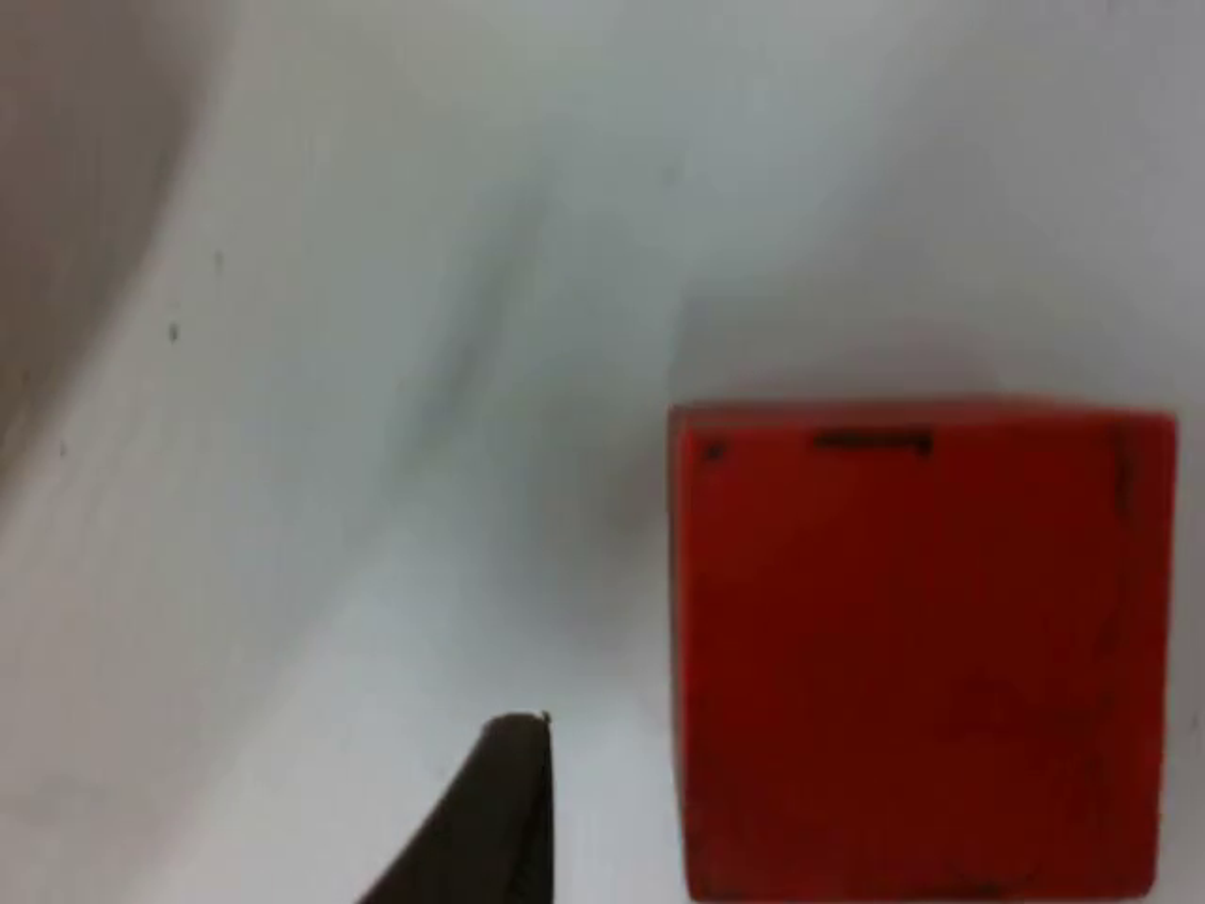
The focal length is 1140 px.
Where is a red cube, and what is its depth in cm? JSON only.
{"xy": [923, 584], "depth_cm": 11.9}
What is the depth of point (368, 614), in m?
0.172
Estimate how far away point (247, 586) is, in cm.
17.2
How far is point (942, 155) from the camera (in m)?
0.162
